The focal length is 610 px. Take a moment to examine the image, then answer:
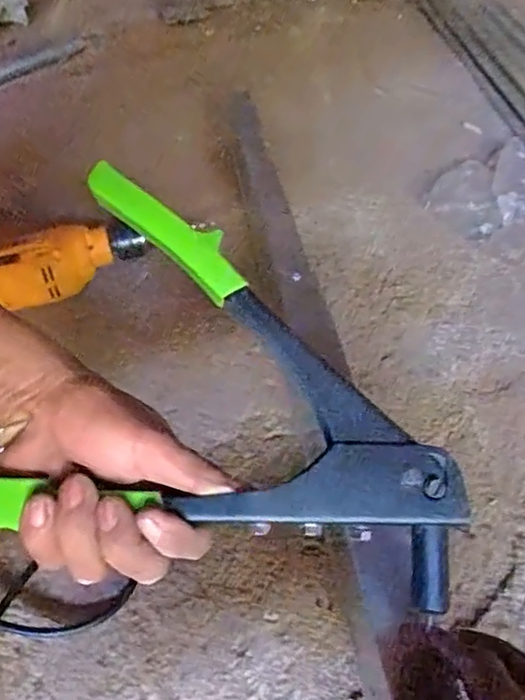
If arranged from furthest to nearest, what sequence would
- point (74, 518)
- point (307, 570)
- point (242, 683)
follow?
point (307, 570), point (242, 683), point (74, 518)

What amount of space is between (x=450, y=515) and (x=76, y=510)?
174mm

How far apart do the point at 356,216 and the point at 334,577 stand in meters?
0.444

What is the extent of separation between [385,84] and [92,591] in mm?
900

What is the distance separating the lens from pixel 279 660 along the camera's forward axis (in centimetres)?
38.8

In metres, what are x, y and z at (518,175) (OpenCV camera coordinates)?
(0.293, -0.200, 0.719)

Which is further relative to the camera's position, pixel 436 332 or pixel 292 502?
pixel 436 332

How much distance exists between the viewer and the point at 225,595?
0.423 m

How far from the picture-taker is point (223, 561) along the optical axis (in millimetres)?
441

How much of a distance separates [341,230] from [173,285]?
0.666ft

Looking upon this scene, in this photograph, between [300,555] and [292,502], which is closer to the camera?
[292,502]

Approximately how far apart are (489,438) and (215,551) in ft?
0.786

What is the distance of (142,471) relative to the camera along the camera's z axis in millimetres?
286

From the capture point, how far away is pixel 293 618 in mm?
407

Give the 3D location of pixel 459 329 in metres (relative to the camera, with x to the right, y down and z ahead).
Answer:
(0.188, -0.019, 0.588)

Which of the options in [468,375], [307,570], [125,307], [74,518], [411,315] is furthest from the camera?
[125,307]

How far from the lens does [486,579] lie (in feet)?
1.359

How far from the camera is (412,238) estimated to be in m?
0.688

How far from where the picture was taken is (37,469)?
0.959ft

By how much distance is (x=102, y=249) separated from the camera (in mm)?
680

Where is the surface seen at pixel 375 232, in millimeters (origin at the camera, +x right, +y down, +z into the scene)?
(129, -134, 707)

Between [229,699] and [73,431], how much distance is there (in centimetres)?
21.4
